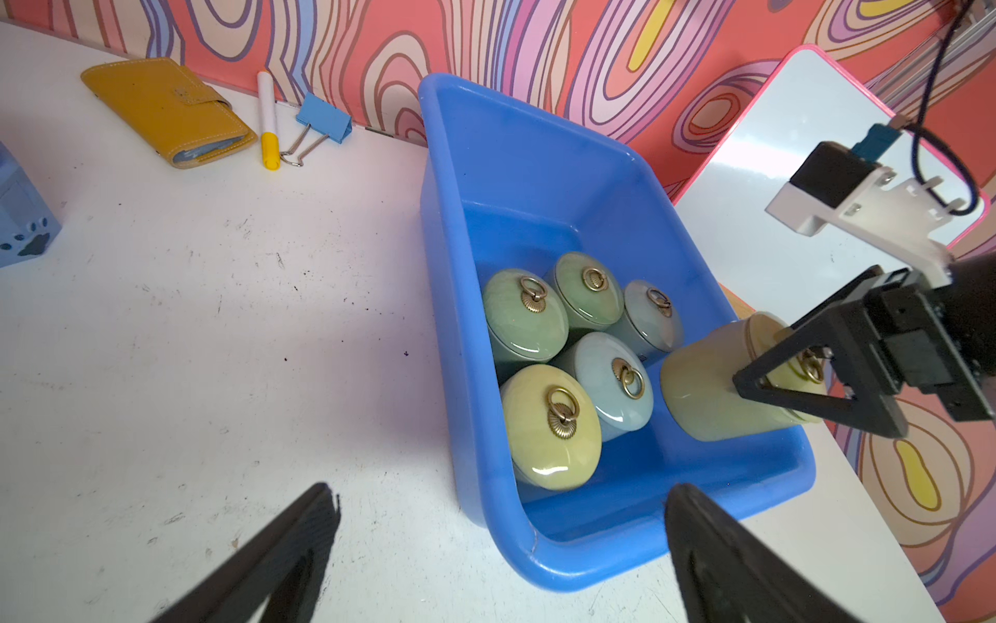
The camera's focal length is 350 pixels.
Q1. gripper to the blue basket seen at (534,189): go left or go right?
[A] right
[B] left
A1. A

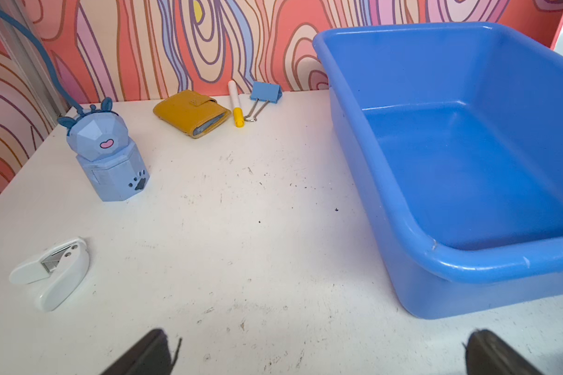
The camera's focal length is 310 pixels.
Q2. gripper to the blue figurine seen at (109,157): go left or go right?
[A] right
[B] left
A2. B

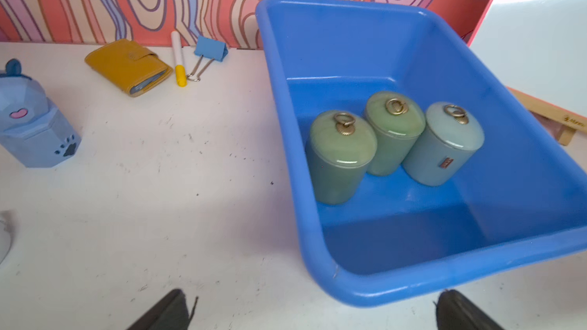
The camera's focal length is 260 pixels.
Q3. gripper to the blue basket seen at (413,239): go left or go right?
[A] left
[B] right
A3. B

